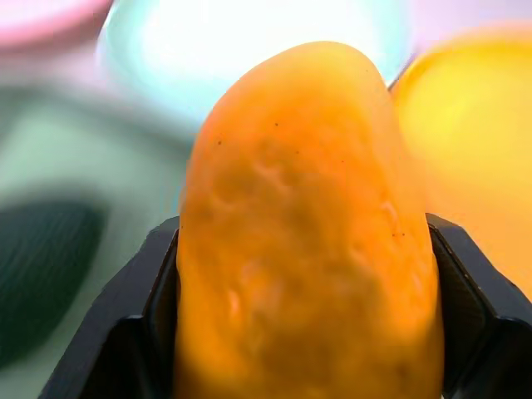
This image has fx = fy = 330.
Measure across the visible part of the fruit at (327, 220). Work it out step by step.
True size: about 5.2 cm
Opposite edges: (180, 220), (426, 220)
Size in the image = 426 - 180 = 246 px
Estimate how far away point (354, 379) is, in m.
0.056
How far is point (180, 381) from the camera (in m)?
0.062
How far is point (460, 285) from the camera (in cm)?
6.3
